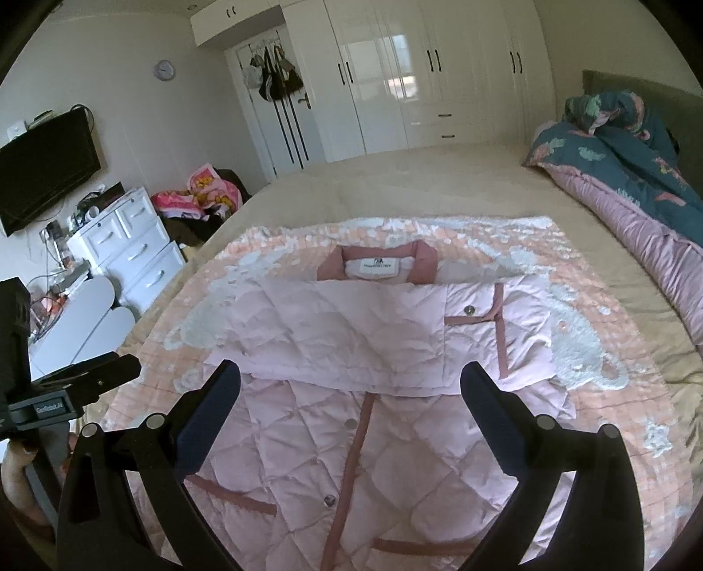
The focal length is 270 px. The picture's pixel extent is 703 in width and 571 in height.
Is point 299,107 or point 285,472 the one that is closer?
point 285,472

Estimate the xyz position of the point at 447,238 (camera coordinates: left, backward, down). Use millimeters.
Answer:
(-219, -591, -109)

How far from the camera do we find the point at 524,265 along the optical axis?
46.4 cm

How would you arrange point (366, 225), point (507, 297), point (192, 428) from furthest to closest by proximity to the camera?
point (366, 225) > point (507, 297) > point (192, 428)

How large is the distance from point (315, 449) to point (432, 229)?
20.77 inches

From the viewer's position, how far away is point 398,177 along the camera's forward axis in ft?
3.476

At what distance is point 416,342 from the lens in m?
0.322

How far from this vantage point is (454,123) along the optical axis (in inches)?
80.32

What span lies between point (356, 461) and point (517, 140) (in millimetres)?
2807

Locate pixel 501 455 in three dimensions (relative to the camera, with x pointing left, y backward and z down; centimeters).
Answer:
(-4.7, -6.4, 5.3)

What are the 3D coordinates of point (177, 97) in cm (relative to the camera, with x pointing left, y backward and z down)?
(157.5, -165.0, -171.4)

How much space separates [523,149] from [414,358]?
1.602 m

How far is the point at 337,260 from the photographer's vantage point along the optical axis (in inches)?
21.37

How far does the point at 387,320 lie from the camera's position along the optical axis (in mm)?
351

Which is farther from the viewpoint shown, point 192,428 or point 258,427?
point 258,427

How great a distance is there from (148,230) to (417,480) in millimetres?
1719

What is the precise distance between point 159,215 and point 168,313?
120.5 centimetres

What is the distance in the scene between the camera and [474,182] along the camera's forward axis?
884 mm

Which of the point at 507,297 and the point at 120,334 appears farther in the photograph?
the point at 120,334

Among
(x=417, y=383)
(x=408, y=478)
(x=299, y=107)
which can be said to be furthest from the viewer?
(x=299, y=107)

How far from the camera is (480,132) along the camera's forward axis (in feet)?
6.657

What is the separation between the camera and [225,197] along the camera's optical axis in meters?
1.970

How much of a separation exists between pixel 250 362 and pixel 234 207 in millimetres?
2028
